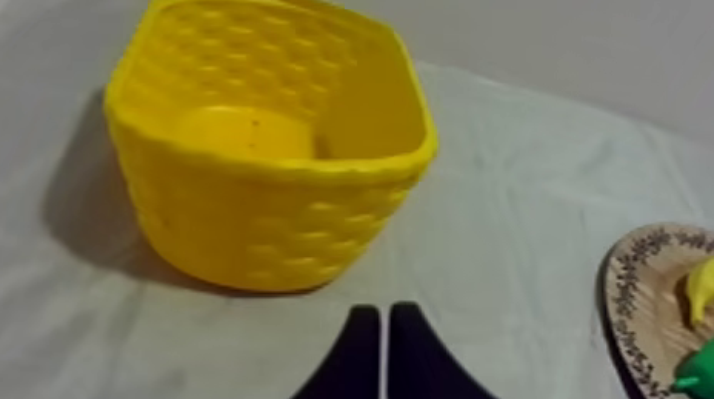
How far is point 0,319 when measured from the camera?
29.5 cm

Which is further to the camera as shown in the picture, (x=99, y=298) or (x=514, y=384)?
(x=514, y=384)

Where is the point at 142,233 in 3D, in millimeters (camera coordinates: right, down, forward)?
(-144, 22, 381)

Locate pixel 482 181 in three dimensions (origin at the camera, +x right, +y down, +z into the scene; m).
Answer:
(0.115, -0.017, 0.539)

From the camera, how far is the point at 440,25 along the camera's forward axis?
68.3 centimetres

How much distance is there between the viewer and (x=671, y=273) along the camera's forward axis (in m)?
0.494

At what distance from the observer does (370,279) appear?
0.405m

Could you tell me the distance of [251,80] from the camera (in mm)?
502

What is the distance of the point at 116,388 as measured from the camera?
11.33 inches

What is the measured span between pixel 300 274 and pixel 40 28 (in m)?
0.429

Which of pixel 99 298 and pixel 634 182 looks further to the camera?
pixel 634 182

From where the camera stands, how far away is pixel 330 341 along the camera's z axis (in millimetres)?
353

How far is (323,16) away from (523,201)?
0.794 feet

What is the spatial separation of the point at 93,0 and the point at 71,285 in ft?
1.394

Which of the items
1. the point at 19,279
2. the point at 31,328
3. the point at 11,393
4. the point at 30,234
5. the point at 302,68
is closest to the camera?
the point at 11,393

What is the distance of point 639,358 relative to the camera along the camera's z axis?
39.2cm

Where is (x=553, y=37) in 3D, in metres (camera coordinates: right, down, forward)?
(0.241, -0.200, 0.688)

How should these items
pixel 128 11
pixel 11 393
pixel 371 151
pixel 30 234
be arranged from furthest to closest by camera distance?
pixel 128 11 → pixel 371 151 → pixel 30 234 → pixel 11 393

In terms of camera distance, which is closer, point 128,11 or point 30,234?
point 30,234

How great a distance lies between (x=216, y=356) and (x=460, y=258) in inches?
8.10

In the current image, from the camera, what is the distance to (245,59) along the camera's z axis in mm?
489

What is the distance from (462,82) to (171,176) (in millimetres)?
477

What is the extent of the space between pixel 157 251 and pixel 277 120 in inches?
7.33
